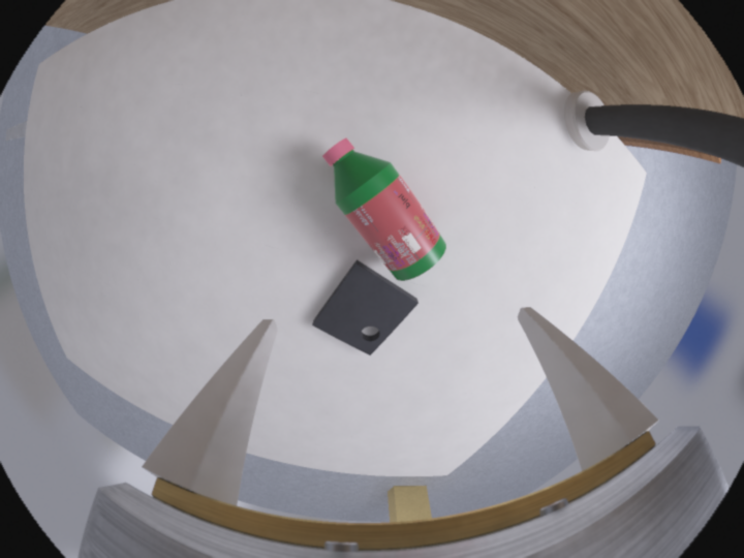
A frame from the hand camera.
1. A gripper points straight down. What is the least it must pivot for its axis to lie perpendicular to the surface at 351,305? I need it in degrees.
0
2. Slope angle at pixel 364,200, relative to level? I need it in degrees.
13
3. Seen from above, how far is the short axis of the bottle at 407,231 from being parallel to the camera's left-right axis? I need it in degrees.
32
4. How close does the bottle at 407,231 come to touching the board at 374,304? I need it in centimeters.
2.2
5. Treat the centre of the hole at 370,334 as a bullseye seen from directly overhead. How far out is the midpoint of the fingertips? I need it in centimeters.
15.9
